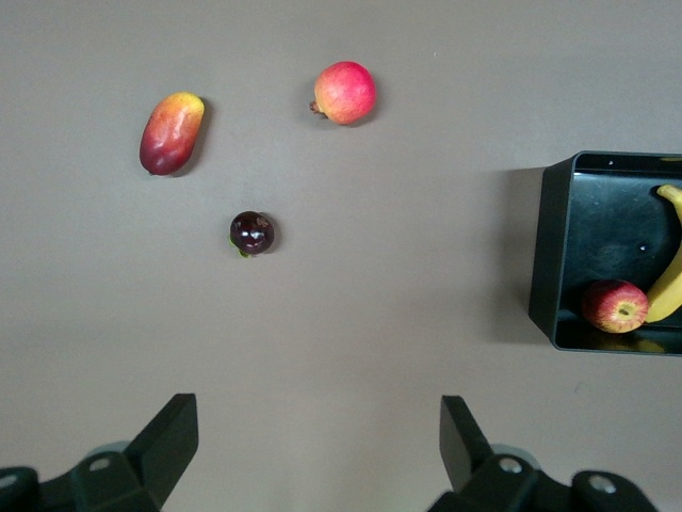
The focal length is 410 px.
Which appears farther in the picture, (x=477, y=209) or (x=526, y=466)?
(x=477, y=209)

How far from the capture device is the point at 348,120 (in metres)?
0.54

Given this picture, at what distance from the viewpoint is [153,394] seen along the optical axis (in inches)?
25.87

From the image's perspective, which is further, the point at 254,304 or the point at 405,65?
the point at 254,304

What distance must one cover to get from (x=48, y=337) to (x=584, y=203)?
0.84 m

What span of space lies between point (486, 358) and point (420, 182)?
28.1cm

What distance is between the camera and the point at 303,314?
0.62m

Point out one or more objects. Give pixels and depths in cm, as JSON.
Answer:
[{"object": "box", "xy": [561, 257], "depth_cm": 49.6}]

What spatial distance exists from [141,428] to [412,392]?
44.3cm

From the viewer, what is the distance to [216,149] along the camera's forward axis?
0.60 metres

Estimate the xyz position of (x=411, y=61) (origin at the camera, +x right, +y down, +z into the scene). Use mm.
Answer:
(93, -273, 564)

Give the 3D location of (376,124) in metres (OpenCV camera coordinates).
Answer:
(0.045, -0.191, 0.579)

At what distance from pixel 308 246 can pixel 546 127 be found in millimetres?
373

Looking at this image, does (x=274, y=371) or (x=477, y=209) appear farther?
(x=274, y=371)

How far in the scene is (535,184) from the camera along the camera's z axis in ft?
1.90

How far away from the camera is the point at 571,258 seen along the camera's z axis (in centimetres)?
59.2

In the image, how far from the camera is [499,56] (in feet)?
1.83

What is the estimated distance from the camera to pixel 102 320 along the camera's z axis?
643 mm
